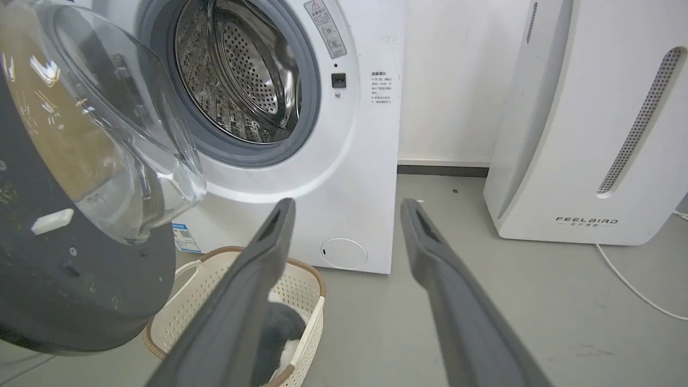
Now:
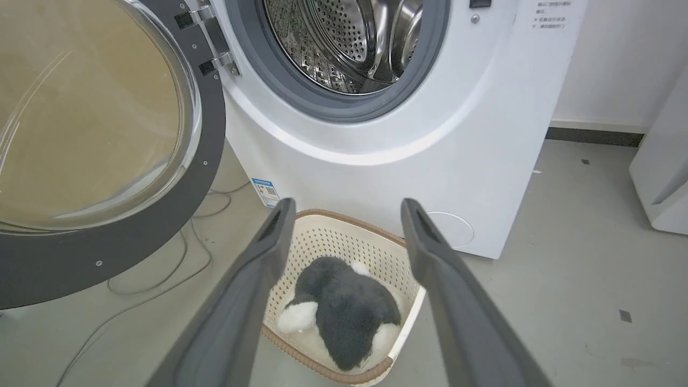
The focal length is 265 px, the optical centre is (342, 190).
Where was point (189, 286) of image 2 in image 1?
hidden
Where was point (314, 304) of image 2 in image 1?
hidden
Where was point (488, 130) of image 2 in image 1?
[359, 171]
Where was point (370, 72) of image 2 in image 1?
[282, 122]
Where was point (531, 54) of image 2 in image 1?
[375, 119]
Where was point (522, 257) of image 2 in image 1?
[410, 271]
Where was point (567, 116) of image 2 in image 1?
[438, 156]
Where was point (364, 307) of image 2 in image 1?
[271, 328]
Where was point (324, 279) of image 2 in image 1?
hidden
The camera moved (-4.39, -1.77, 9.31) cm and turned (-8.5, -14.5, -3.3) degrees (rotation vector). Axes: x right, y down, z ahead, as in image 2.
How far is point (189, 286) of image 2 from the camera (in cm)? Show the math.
In image 1: hidden, so can't triangulate
Depth ≈ 65.6 cm
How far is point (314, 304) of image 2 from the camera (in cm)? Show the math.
In image 1: hidden, so can't triangulate
Depth ≈ 45.2 cm
